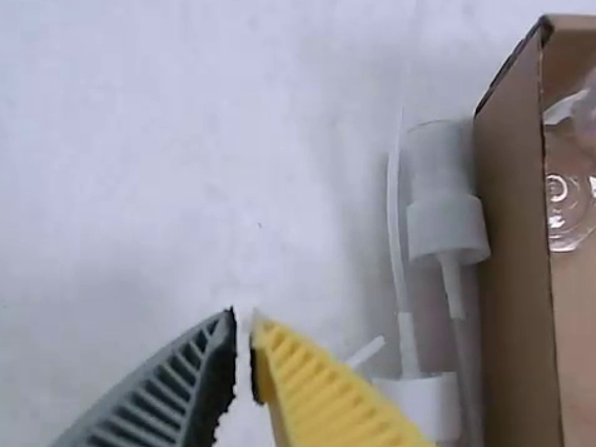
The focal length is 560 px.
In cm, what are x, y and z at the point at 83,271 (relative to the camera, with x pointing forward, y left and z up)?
(17.1, 6.6, -1.5)

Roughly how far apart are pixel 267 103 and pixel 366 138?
0.116 ft

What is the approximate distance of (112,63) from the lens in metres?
0.193

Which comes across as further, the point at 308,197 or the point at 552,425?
the point at 308,197

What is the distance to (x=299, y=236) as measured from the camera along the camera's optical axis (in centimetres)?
17.9

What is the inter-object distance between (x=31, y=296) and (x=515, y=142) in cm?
14.6

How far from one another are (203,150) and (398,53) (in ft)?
0.250

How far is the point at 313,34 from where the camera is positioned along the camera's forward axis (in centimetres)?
20.1

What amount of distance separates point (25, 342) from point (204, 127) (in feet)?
0.284

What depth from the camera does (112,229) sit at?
17.6 cm

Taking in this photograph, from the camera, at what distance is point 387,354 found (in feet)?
0.555

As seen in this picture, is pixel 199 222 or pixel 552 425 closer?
pixel 552 425

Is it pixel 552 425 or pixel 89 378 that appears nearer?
pixel 552 425

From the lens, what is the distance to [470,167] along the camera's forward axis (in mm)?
182

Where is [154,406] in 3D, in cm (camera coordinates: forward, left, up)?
(9.6, 2.5, -3.2)

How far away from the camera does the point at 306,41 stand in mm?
200

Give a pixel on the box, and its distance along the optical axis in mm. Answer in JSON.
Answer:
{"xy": [512, 318], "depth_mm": 148}

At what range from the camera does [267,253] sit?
17.6 centimetres
